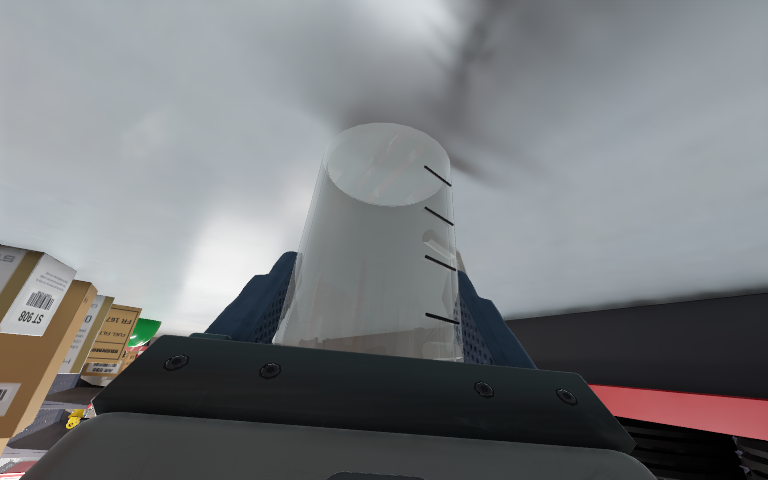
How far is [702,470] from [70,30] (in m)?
0.79

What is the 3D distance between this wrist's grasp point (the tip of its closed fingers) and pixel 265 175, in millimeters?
129

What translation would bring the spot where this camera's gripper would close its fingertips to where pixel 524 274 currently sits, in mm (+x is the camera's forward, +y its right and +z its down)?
(226, 199, 27)

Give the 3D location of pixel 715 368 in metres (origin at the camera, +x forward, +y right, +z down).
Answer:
(0.375, 0.441, 0.171)

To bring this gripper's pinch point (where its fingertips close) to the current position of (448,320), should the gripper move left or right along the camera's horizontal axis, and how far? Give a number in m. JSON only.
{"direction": "right", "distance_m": 0.030}

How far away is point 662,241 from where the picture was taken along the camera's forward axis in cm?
27.1

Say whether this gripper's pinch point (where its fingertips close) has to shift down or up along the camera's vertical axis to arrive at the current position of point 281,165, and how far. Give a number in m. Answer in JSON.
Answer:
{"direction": "up", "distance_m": 0.076}

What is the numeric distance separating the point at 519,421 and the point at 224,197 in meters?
0.28

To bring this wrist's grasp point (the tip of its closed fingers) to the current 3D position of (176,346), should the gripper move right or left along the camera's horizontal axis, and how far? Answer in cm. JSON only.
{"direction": "left", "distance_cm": 4.4}

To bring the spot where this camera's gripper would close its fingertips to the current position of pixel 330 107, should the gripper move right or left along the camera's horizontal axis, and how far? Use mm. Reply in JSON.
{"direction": "left", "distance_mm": 25}

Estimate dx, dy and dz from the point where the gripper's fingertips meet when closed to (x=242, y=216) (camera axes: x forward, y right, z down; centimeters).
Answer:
(13.1, -14.2, -4.5)

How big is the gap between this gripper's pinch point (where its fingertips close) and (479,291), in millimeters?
373

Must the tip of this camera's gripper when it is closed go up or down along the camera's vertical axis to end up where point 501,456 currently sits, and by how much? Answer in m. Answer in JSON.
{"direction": "down", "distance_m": 0.020}

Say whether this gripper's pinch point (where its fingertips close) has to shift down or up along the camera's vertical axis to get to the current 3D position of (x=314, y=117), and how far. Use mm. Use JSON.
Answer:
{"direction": "up", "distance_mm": 93}

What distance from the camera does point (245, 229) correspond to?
0.32m

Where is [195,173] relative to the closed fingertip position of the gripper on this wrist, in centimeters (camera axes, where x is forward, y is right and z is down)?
(6.6, -14.7, -7.5)

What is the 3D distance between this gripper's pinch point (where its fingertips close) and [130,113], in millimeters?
181

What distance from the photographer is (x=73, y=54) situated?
141 millimetres

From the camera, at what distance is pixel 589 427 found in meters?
0.06

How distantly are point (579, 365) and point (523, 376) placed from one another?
579 millimetres
